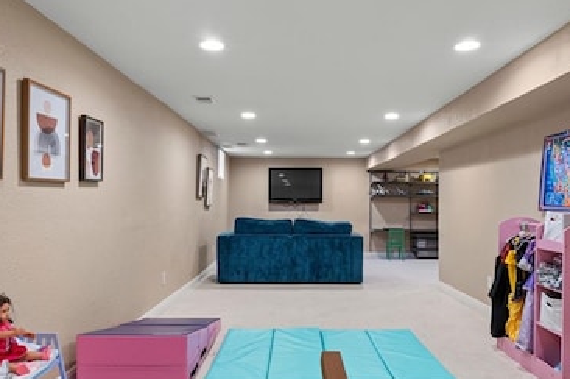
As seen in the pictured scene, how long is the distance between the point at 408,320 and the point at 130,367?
296cm

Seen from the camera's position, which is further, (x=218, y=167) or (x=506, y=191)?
(x=218, y=167)

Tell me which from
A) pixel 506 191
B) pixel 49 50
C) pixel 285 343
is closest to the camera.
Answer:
pixel 49 50

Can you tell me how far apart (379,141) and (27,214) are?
20.3ft

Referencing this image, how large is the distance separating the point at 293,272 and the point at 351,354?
10.6ft

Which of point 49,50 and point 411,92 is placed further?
point 411,92

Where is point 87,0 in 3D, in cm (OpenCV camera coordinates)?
(-111, -106, 246)

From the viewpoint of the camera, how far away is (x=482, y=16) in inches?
101

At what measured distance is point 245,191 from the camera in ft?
35.3

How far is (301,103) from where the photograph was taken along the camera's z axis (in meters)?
4.89

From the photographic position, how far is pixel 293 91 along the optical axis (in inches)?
171

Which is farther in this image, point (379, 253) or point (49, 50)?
point (379, 253)

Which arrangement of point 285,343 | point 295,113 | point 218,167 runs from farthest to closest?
point 218,167, point 295,113, point 285,343

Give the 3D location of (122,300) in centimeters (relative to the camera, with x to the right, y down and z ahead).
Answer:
(-146, 100, 381)

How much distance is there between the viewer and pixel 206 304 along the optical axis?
17.3 ft

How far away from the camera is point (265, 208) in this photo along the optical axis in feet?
35.1

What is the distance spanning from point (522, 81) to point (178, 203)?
13.9 feet

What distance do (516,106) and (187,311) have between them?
401 cm

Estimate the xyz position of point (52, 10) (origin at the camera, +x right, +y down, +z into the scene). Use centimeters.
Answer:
(-139, -107, 261)

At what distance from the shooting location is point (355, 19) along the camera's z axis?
263cm

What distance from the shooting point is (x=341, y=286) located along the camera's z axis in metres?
6.43

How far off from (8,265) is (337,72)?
110 inches

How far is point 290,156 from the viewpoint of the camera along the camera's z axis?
10406 millimetres
